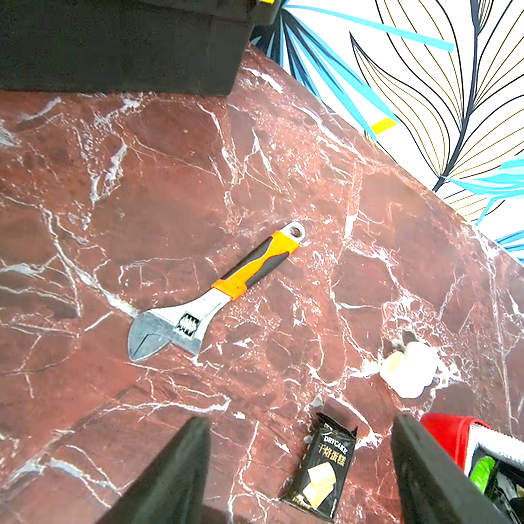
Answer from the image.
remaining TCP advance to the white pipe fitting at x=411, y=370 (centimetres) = 16.8
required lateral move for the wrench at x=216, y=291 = left
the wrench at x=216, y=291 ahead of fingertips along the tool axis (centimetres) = 16.7
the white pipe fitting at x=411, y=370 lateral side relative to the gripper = right
